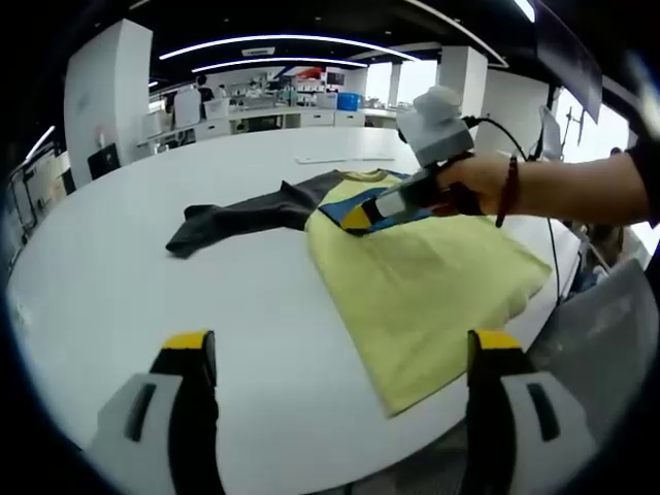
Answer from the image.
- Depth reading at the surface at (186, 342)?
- 7.4 cm
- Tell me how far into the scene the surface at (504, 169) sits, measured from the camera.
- 14.3 cm
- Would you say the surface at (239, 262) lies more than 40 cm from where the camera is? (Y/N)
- N
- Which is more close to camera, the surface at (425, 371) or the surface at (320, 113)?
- the surface at (425, 371)
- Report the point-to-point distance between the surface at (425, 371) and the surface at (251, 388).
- 14.6 cm
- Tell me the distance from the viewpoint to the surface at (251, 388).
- 13.4 cm
